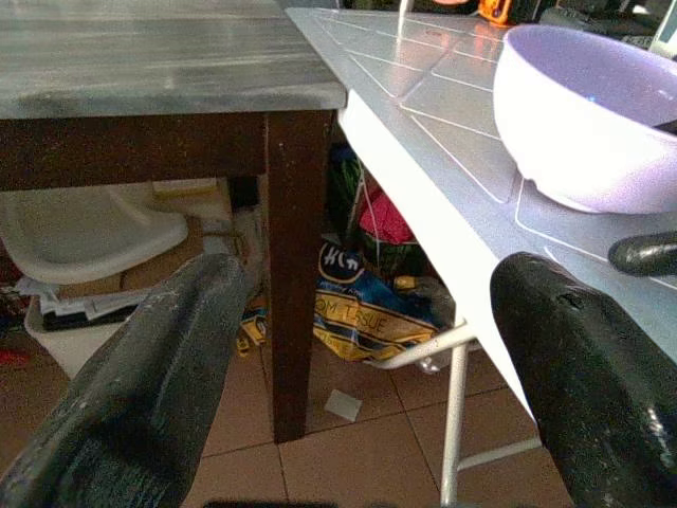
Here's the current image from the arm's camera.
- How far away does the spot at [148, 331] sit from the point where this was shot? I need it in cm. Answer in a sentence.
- Seen from the camera, the spot at [148, 331] lies at a depth of 7 cm.
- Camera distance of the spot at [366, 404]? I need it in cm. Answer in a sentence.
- The spot at [366, 404] sits 90 cm from the camera.
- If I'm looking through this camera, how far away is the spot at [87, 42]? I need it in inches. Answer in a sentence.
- Measured from the camera, the spot at [87, 42] is 15 in away.
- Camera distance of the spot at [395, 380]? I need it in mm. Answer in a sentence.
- The distance from the camera to the spot at [395, 380] is 950 mm.
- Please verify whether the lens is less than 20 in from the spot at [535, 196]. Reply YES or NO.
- YES.
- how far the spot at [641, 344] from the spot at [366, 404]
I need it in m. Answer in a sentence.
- The estimated distance from the spot at [366, 404] to the spot at [641, 344] is 0.89 m.
